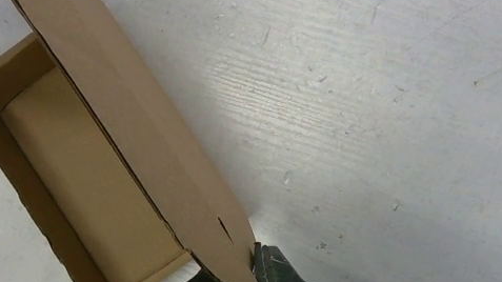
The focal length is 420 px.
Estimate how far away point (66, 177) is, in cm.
22.3
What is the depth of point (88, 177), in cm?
22.2
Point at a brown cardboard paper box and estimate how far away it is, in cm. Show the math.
Location: (113, 176)
Edge pixels: (11, 182), (158, 86)
Size in the image = √((158 - 11)² + (182 - 86)²) = 176 px
Physical size ≈ 8.9 cm
Depth = focal length × physical size / size in the image = 420 × 8.9 / 176 = 21.2 cm
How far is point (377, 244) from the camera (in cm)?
20.1
